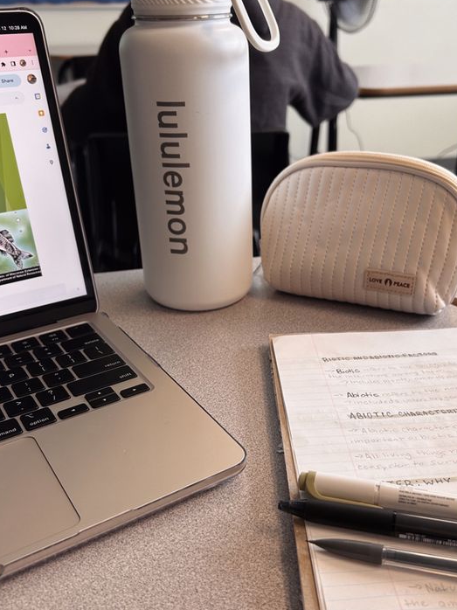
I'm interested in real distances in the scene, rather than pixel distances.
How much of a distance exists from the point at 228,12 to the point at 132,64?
0.27 ft

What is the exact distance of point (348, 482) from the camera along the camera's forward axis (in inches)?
12.9

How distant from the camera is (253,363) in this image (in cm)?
49

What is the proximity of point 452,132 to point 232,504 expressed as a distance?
125 inches

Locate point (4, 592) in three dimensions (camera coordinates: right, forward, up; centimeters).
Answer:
(-11, 30, -14)

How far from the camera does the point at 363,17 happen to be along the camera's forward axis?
7.78 feet

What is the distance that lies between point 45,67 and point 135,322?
8.5 inches

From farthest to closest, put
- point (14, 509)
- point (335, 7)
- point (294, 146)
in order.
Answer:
point (294, 146) → point (335, 7) → point (14, 509)

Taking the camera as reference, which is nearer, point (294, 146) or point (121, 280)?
point (121, 280)

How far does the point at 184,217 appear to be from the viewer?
0.53 m

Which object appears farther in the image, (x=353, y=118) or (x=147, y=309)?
(x=353, y=118)

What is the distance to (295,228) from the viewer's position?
0.57m

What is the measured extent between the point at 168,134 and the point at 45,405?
0.23 m

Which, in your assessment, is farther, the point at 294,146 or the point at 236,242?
the point at 294,146

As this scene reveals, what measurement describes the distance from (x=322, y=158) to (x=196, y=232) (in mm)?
130

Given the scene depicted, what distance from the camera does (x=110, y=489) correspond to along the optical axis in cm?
35

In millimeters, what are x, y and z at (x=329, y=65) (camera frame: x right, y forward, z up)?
(249, 1576, 587)

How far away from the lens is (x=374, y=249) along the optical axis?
1.76ft

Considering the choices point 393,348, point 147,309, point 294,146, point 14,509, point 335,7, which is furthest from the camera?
point 294,146

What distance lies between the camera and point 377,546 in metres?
0.30

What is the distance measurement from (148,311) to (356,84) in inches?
52.7

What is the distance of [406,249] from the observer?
1.73 feet

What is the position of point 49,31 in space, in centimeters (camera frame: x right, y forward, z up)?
(-75, 275, 115)
